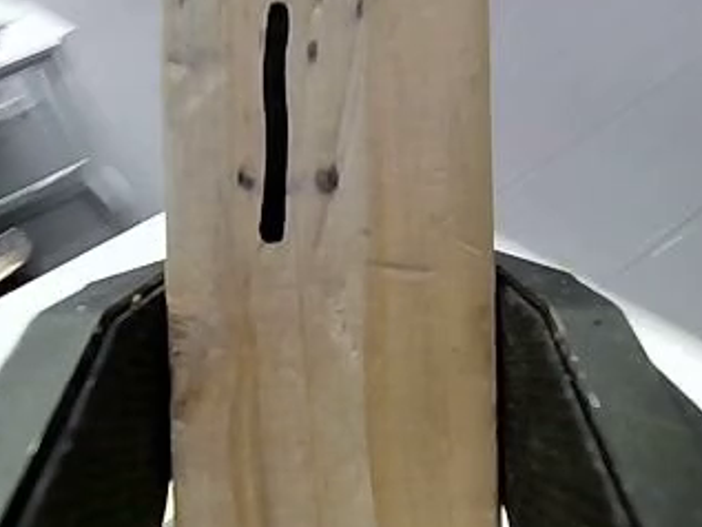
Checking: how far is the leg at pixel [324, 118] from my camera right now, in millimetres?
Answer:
78 mm.
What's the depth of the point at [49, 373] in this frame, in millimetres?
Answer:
65 mm.
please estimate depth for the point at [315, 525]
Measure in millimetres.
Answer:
82 mm.
